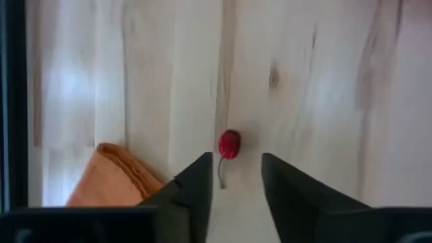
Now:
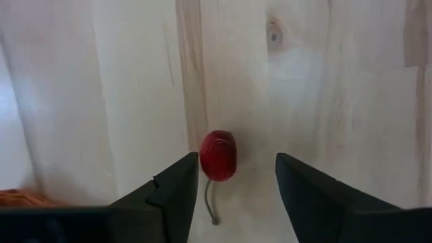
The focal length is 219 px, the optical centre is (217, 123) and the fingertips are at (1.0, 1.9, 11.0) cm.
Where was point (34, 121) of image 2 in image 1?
[131, 107]
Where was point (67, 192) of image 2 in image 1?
[141, 146]
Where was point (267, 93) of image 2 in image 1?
[265, 112]
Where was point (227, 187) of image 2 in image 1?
[233, 164]
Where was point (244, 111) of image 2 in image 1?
[250, 119]
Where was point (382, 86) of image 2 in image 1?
[339, 117]
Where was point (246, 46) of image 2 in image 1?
[257, 83]
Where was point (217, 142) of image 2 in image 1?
[229, 137]
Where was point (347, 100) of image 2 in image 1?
[315, 122]
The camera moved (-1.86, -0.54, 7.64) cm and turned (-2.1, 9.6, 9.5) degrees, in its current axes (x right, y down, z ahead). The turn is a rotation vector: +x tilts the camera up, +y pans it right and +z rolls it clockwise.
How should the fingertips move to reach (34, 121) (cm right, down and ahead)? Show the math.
Same point in image 1: (131, 107)
Lens distortion: small
With the camera's turn undone = (131, 107) rotated by (2.1, -9.6, -9.5) degrees = (83, 116)
Parallax in x = 83 - 34 = 49 px
Pixels from centre = 83 - 217 = -134 px
Depth = (focal length × move right - pixels from centre × move ahead) / parallax = (219 × (-1.86) - (-134) × 7.64) / 49 = (-407.34 - (-1023.76)) / 49 = 616.42 / 49 = 12.6 cm
Right of the camera ≈ -10.7 cm
Down from the camera ≈ -0.1 cm
From the fingertips = (right, down, depth) - fingertips = (-10.7, -0.1, 12.6) - (1.0, 1.9, 11.0) = (-11.7, -2.0, 1.6) cm
Between the fingers? no
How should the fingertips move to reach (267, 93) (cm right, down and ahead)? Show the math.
Same point in image 1: (265, 112)
Lens distortion: small
With the camera's turn undone = (265, 112) rotated by (2.1, -9.6, -9.5) degrees = (225, 100)
Parallax in x = 225 - 267 = -42 px
Pixels from centre = 225 - 217 = 8 px
Depth = (focal length × move right - pixels from centre × move ahead) / parallax = (219 × (-1.86) - 8 × 7.64) / (-42) = (-407.34 - 61.12) / (-42) = -468.46 / (-42) = 11.2 cm
Right of the camera = (x - centre x) × depth / focal length = (267 - 217) × 11.2 / 219 = 2.6 cm
Down from the camera = (y - centre y) × depth / focal length = (93 - 123) × 11.2 / 219 = -1.5 cm
From the fingertips = (right, down, depth) - fingertips = (2.6, -1.5, 11.2) - (1.0, 1.9, 11.0) = (1.6, -3.4, 0.2) cm
Between the fingers? no
